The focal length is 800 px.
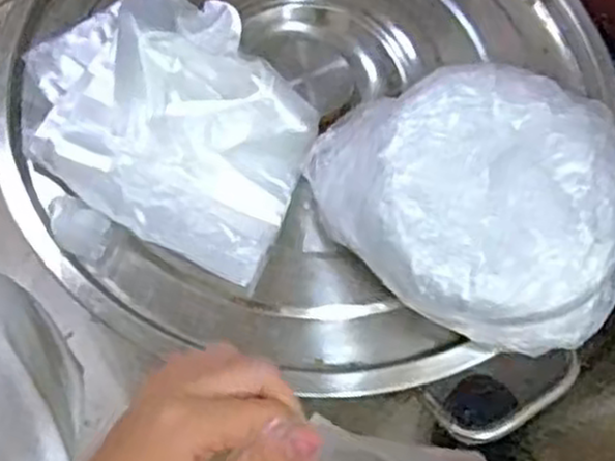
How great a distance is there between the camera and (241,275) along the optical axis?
18.38 inches

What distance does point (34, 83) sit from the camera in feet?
1.71

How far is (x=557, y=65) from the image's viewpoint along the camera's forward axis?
0.59 meters

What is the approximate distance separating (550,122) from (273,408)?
22.4 cm

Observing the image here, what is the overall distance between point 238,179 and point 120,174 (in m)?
0.07

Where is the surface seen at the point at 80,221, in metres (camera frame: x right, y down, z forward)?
(-0.138, -0.005, 0.474)

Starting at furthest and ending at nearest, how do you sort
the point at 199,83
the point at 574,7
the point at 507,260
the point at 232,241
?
1. the point at 574,7
2. the point at 199,83
3. the point at 232,241
4. the point at 507,260

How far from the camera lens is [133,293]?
486mm

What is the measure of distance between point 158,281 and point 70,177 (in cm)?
8.4

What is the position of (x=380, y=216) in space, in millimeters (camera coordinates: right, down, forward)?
(37, -8, 421)

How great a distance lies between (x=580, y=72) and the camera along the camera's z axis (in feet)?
1.92

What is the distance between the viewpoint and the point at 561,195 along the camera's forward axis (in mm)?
409

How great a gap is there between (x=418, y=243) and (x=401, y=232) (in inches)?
0.40

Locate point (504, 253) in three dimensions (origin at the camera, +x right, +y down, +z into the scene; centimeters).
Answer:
(9.6, 1.1, 40.8)

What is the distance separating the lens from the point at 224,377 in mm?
305

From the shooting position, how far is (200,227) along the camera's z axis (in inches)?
18.52

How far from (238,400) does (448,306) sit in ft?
0.49

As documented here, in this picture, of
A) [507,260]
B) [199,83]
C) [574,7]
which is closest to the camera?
[507,260]

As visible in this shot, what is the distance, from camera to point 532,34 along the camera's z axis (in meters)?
0.60

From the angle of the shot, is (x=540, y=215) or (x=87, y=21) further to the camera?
(x=87, y=21)

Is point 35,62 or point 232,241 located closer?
point 232,241

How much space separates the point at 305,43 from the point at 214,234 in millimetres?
153

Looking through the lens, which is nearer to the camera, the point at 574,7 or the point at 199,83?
the point at 199,83
